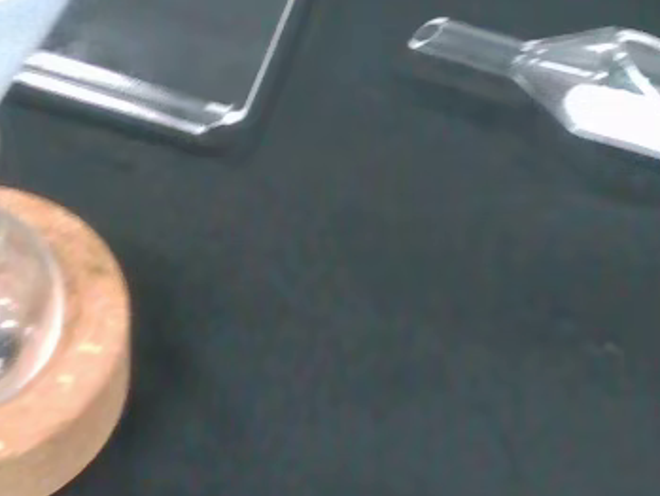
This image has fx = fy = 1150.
depth of pixel (301,228)
[1] 13.2 in [2] 6.2 in
Answer: [1] 13.2 in
From the camera, how far is the weighing funnel located at (598,88)?
[1] 15.0 in [2] 8.5 in
Answer: [1] 15.0 in
depth of pixel (4,434)
[1] 15.1 in [2] 9.9 in
Answer: [2] 9.9 in
Which sits closer to the camera, pixel (25,72) or pixel (76,381), in this frame?
[1] pixel (25,72) [2] pixel (76,381)
Answer: [2] pixel (76,381)
Can you tell how far pixel (643,356) is from the camera?
[1] 12.8 in [2] 24.4 in
Answer: [1] 12.8 in
